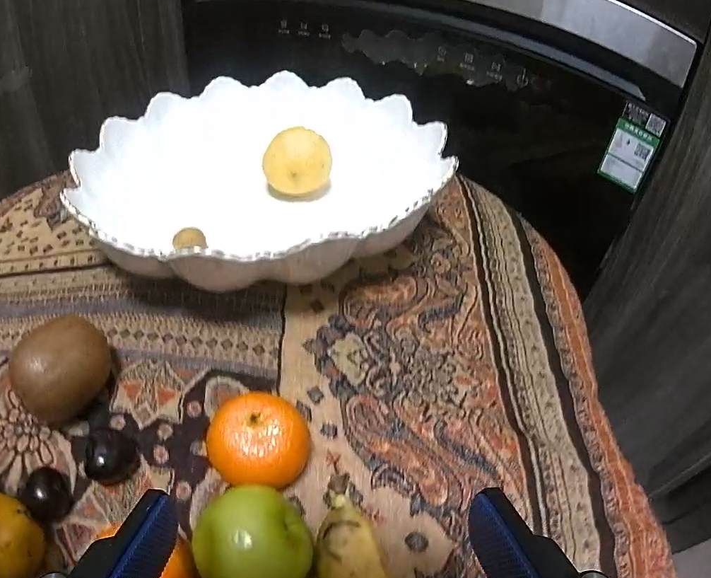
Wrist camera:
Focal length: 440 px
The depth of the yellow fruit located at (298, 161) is 31.7 cm.
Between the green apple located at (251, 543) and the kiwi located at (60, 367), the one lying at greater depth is the kiwi.
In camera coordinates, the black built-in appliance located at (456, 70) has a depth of 39.8 cm.
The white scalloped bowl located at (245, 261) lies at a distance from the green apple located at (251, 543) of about 13.3 cm.
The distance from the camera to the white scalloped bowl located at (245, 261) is 21.3 cm.
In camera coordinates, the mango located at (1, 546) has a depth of 11.8 cm.
